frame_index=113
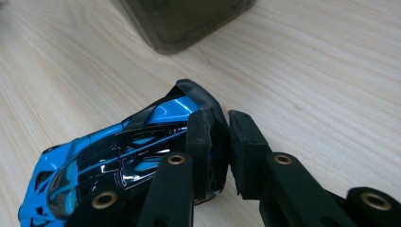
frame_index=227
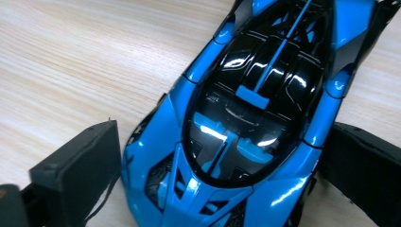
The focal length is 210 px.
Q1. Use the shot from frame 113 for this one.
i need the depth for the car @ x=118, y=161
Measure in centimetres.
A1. 9.7

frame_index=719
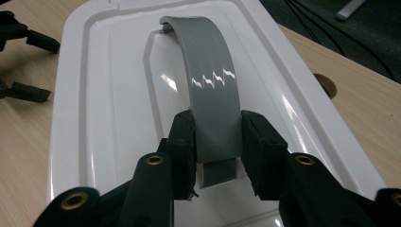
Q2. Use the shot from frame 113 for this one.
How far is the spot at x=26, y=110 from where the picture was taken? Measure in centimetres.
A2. 19.7

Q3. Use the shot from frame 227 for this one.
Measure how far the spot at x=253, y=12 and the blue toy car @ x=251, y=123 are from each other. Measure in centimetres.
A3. 4.5

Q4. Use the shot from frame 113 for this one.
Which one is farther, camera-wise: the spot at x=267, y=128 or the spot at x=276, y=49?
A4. spot at x=276, y=49

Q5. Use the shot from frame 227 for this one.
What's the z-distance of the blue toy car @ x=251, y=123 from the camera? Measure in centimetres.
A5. 7.9

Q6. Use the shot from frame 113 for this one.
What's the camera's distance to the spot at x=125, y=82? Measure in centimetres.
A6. 19.2

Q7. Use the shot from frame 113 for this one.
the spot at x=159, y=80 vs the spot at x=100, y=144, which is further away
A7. spot at x=159, y=80

